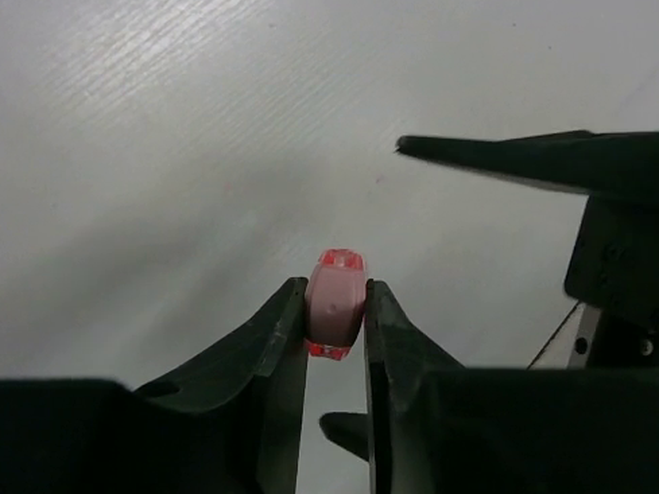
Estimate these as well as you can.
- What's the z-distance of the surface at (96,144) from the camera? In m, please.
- The surface at (96,144) sits about 0.271 meters away.
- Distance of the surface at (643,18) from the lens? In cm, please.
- It's 48.1 centimeters away.
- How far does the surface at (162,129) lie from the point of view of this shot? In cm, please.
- About 28.6 centimeters from the camera.
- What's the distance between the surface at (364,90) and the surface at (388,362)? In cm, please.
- They're about 28.5 centimeters apart.
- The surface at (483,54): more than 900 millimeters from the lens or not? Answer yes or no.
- no
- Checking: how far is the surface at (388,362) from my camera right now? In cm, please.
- Close to 8.7 centimeters.
